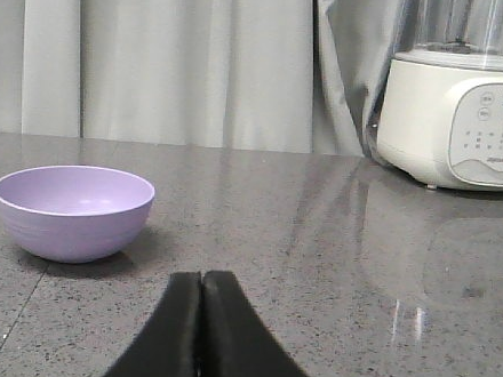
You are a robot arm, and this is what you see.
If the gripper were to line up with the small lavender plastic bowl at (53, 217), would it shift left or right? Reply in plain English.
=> For alignment with the small lavender plastic bowl at (53, 217), the direction of travel is left.
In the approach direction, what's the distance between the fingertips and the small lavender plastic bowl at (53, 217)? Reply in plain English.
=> The small lavender plastic bowl at (53, 217) lies ahead of the gripper tips, along the gripper axis, by 285 mm.
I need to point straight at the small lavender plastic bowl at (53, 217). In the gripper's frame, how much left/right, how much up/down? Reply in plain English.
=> To line the gripper up with the small lavender plastic bowl at (53, 217) in its own frame, it should move 110 mm left and 114 mm down.
